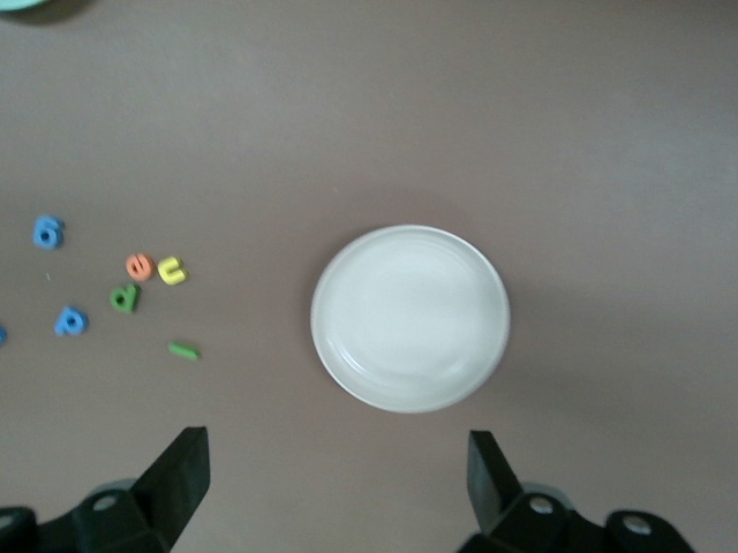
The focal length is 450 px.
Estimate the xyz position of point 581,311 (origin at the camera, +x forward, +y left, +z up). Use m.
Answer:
(0.470, -0.222, -0.035)

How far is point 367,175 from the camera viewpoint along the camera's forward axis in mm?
448

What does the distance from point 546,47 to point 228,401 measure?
0.494 meters

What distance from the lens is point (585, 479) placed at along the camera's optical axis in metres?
0.511

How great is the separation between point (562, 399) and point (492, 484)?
423 millimetres

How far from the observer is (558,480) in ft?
1.683

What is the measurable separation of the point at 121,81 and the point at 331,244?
262 millimetres

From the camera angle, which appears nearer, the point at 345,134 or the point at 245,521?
the point at 345,134

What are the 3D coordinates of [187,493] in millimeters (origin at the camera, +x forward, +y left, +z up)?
(133, 55, -65)

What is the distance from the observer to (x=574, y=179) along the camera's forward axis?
442 millimetres

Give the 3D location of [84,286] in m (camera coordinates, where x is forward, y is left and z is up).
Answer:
(0.483, 0.314, -0.009)

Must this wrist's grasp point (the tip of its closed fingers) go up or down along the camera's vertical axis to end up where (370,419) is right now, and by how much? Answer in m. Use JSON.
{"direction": "down", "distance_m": 0.101}

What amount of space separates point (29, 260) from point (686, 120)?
0.690m

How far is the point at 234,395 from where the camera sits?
1.661 feet

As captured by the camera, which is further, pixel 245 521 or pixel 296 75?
pixel 245 521

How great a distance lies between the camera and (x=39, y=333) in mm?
498

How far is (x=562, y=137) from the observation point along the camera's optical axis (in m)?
0.434

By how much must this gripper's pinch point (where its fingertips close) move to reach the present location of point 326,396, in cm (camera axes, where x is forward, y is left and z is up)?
(33.8, 4.0, -7.4)

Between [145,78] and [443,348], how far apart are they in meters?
0.407

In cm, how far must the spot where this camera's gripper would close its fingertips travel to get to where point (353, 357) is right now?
32.1

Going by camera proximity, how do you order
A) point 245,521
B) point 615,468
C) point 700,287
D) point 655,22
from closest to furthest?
point 655,22 < point 700,287 < point 615,468 < point 245,521

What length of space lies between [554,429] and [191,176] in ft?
1.568

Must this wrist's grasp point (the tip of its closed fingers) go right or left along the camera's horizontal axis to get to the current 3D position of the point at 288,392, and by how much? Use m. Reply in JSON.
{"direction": "left", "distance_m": 0.083}

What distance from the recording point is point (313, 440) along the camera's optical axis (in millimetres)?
515

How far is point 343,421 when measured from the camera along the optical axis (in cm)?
50.8

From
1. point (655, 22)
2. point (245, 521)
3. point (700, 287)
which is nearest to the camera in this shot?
point (655, 22)
